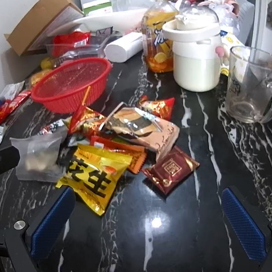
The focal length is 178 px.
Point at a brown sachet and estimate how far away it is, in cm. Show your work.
Pixel: (171, 169)
Edges: (161, 160), (181, 182)
Apparent size = √((181 - 161)² + (182 - 160)²) = 30 px
Physical size ≈ 3.6 cm
Distance = focal length · physical size / apparent size = 178 · 3.6 / 30 = 21.4 cm
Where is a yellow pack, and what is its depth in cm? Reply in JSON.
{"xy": [95, 177], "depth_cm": 18.6}
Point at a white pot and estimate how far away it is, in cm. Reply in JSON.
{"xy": [195, 53], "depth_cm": 26.9}
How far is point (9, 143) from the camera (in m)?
0.282
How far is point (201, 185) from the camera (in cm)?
19.9
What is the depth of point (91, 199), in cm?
18.3
